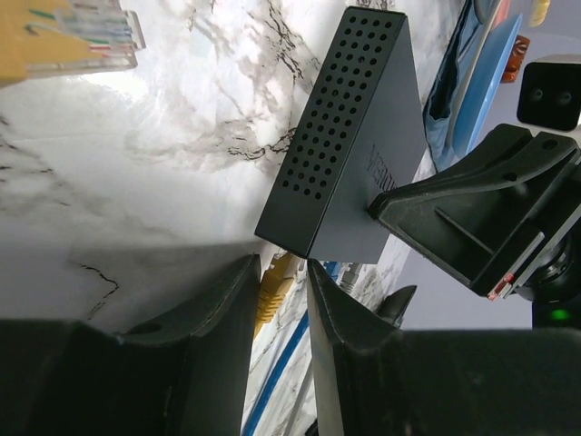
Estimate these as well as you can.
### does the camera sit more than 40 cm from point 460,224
nope

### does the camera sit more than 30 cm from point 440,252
nope

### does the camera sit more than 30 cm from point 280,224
nope

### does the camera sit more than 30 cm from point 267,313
nope

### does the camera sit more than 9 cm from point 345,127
yep

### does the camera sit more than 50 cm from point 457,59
nope

